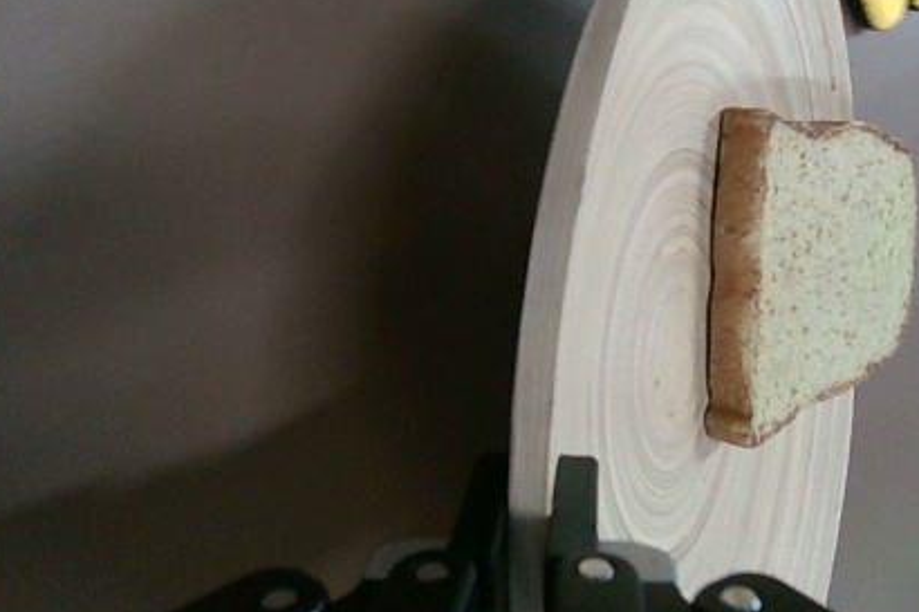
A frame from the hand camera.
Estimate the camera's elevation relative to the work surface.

18.6 centimeters

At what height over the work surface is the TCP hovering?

7.6 centimeters

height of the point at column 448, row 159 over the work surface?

0.0 centimeters

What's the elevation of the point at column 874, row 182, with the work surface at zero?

8.1 centimeters

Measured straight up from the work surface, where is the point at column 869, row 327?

7.1 centimeters

